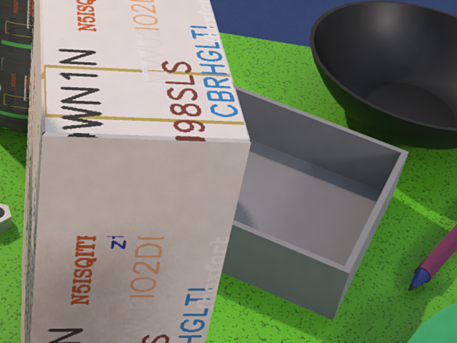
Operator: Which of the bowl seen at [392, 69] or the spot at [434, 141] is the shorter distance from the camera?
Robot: It looks like the spot at [434, 141] is nearer.
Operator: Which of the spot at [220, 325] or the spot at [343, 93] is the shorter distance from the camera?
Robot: It looks like the spot at [220, 325] is nearer.
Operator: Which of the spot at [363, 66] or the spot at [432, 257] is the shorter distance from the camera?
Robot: It looks like the spot at [432, 257] is nearer.
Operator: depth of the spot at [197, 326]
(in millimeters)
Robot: Somewhere near 321 mm.
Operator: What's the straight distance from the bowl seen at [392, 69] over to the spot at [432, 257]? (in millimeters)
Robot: approx 212 mm
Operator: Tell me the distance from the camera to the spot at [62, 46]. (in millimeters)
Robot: 295 mm or so.
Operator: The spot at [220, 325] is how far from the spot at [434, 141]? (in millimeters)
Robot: Estimated: 206 mm.
